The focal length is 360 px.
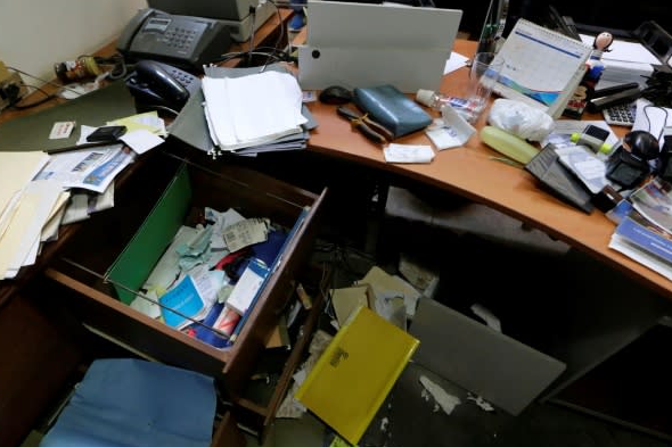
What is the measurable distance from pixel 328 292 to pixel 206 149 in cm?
76

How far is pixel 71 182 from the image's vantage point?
0.75m

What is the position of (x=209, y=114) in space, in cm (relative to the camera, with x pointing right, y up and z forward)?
(-35, 30, 97)

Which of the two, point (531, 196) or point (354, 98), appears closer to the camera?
point (531, 196)

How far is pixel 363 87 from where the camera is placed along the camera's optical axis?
1172 millimetres

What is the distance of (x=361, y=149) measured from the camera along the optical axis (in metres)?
0.99

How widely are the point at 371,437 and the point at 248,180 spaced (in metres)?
0.92

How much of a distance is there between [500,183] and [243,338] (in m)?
0.71

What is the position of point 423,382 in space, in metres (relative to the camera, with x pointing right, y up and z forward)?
(0.31, -0.57, 1.29)

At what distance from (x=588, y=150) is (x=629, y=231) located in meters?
0.29

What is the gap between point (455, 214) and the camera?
1.86 m

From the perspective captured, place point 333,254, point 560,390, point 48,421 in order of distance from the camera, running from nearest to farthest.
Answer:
point 48,421 < point 560,390 < point 333,254

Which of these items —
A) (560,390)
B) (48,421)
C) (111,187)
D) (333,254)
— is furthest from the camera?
(333,254)

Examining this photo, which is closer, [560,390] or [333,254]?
[560,390]

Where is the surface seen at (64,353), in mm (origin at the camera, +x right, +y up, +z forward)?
(-727, -346, 901)

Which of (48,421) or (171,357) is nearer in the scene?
(171,357)

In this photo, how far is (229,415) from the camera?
2.85 ft

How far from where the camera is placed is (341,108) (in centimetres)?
110

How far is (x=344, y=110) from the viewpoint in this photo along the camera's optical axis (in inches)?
43.0

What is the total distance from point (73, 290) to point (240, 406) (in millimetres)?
517

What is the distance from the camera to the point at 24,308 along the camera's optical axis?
2.47 feet

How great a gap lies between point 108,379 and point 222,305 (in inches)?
12.5

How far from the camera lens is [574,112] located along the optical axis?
114 cm
